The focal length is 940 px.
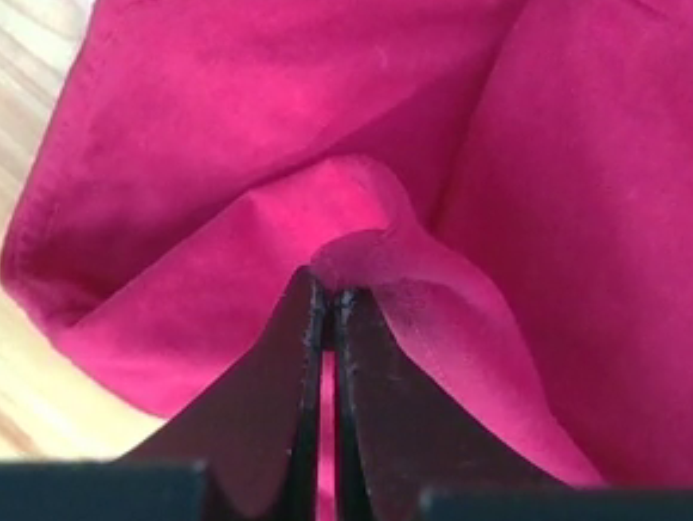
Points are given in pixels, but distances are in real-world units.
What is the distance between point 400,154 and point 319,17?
0.115 feet

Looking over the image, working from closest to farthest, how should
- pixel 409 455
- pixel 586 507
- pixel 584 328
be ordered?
pixel 586 507
pixel 409 455
pixel 584 328

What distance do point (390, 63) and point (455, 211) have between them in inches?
1.49

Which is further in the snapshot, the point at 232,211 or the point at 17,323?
the point at 17,323

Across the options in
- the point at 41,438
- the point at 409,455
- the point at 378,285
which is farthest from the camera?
the point at 41,438

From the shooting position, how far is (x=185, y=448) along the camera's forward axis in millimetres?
82

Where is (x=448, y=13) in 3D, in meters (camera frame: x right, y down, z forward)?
(0.020, -0.050, 0.185)

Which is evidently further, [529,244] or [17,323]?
[17,323]

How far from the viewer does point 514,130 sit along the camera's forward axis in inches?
7.63

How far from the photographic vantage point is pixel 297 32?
7.44 inches

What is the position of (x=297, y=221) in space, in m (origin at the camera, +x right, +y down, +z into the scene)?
(-0.010, -0.009, 0.197)

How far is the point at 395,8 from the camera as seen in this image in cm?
18.5

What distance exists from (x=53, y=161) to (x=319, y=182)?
0.07 m

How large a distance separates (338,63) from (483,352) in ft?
0.22

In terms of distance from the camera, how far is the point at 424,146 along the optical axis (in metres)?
0.20

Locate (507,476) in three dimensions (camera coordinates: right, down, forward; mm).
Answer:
(13, 17, 78)

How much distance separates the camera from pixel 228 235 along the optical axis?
0.20 metres

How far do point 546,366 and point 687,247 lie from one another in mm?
46

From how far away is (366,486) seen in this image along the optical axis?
0.245 feet

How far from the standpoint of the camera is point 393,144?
0.20 m

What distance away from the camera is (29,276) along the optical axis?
9.16 inches

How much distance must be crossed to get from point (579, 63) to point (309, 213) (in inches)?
2.46

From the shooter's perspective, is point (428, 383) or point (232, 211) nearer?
point (428, 383)
